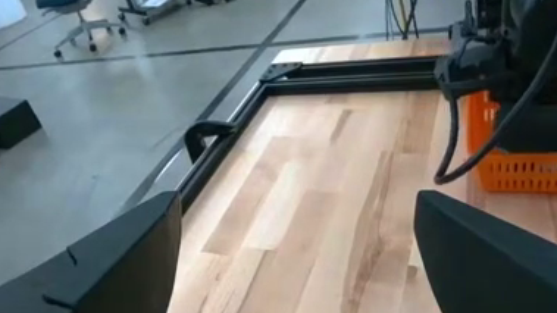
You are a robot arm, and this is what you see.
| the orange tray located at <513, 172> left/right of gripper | Right. |
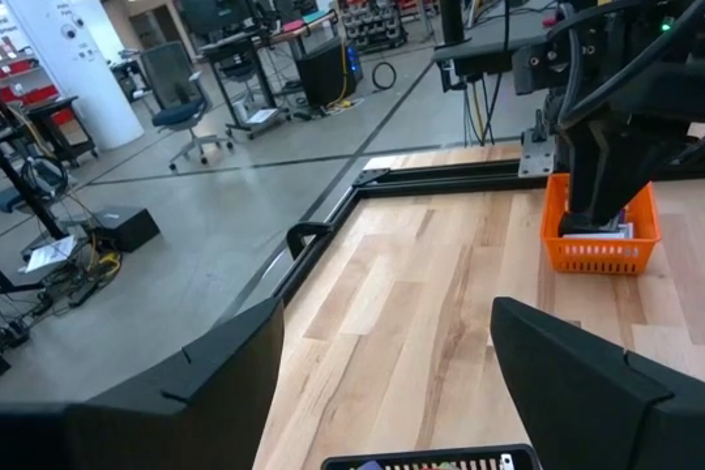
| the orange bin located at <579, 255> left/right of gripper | Right. |
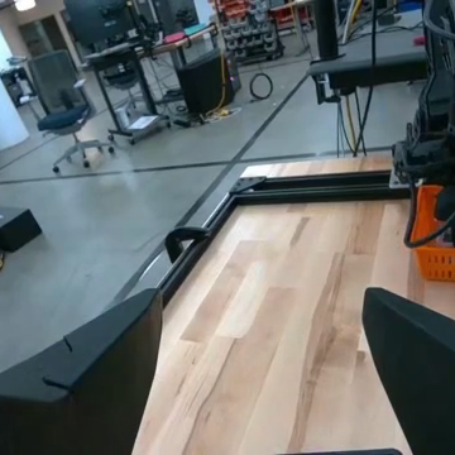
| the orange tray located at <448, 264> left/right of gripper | Right. |
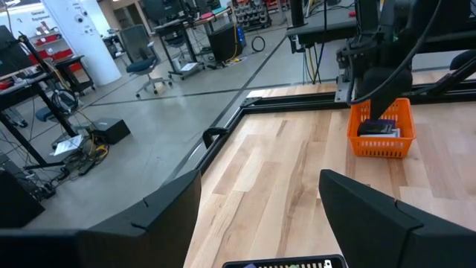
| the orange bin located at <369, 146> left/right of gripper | Right. |
